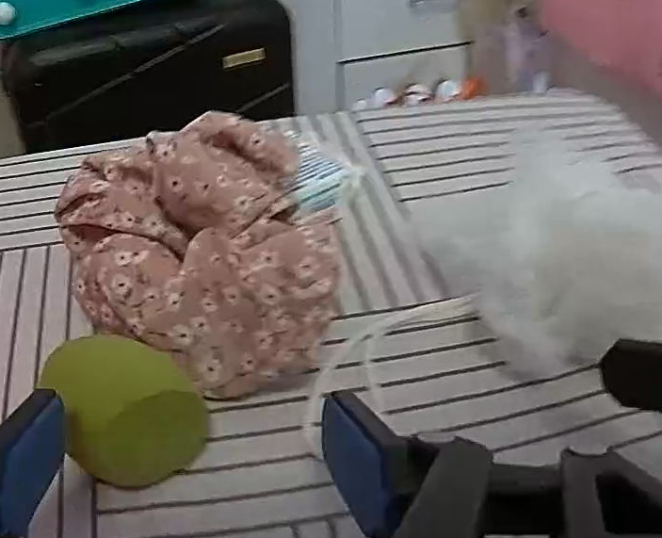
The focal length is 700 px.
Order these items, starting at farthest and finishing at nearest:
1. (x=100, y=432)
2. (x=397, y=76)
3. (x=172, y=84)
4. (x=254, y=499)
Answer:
(x=397, y=76), (x=172, y=84), (x=254, y=499), (x=100, y=432)

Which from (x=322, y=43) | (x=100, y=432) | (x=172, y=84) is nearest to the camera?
(x=100, y=432)

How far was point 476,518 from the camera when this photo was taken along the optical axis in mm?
87

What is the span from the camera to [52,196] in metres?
0.292

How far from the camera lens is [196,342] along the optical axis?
0.204 m

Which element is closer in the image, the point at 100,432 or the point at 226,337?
the point at 100,432

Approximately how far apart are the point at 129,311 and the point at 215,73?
648 millimetres

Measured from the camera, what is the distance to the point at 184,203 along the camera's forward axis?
8.39 inches

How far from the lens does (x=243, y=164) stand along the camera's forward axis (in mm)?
227

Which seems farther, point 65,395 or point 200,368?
point 200,368

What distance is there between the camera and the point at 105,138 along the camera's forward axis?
0.792m

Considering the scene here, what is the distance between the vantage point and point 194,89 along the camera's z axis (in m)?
0.799

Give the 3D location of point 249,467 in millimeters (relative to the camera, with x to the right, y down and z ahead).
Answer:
(-22, 58, 199)

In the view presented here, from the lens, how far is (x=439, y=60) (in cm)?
117.6

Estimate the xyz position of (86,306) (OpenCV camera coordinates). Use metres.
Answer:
(-0.079, 0.013, 0.219)

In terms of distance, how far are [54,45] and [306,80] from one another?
1.569 ft

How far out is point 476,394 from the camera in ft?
0.727

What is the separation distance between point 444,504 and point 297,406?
12.9cm

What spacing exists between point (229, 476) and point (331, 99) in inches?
40.12

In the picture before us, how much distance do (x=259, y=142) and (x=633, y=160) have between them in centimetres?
20.2

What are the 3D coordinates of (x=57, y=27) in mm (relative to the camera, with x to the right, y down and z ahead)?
(-310, -283, 739)

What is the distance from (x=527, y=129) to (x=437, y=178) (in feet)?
0.237
